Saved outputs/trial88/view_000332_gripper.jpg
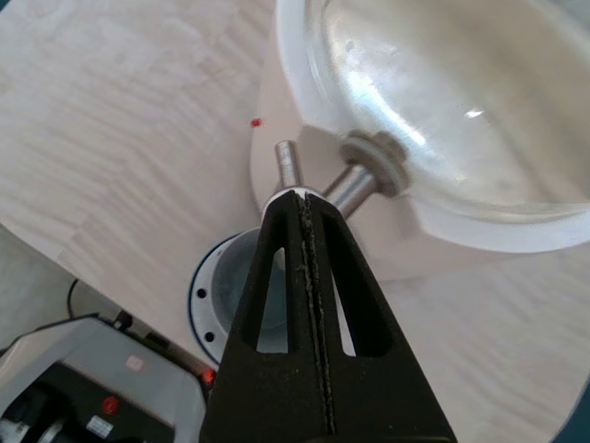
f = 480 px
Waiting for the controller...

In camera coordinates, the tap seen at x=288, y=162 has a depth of 6.7 inches.
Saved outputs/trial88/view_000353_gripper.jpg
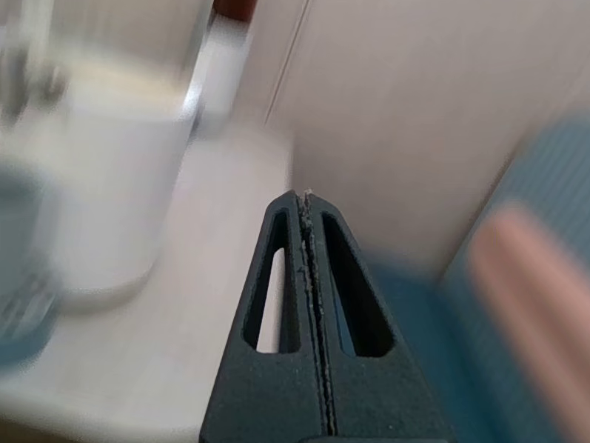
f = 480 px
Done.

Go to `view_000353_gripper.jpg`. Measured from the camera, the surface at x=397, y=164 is 60.4 inches away.
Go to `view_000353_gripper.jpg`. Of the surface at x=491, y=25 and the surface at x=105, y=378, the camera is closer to the surface at x=105, y=378.
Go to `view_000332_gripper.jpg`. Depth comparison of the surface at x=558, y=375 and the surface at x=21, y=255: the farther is the surface at x=21, y=255.
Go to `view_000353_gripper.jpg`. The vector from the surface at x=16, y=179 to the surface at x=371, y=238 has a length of 53.4 inches.
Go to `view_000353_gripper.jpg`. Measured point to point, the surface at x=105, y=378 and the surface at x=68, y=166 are 7.9 inches apart.
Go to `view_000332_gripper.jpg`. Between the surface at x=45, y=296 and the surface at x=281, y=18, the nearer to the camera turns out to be the surface at x=281, y=18.
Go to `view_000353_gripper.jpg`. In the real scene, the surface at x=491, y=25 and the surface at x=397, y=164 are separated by 17.9 inches, point to point.
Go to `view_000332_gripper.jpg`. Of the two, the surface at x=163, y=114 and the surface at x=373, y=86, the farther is the surface at x=163, y=114.
